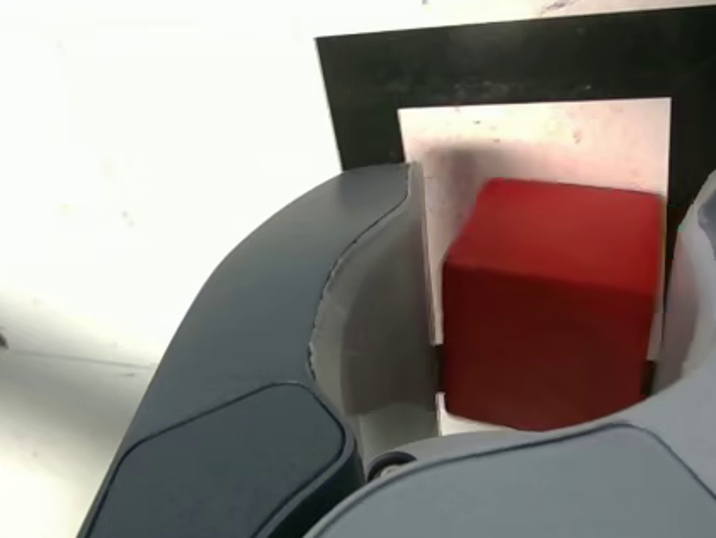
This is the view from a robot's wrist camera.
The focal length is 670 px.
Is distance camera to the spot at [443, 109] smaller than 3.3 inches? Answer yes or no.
no
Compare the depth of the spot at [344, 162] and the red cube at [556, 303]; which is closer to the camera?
red cube at [556, 303]
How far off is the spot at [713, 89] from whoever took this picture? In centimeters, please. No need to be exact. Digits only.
13
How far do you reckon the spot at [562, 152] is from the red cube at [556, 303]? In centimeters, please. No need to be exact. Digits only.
4
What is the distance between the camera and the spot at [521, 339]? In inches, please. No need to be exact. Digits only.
5
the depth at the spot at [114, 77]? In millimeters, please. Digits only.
185
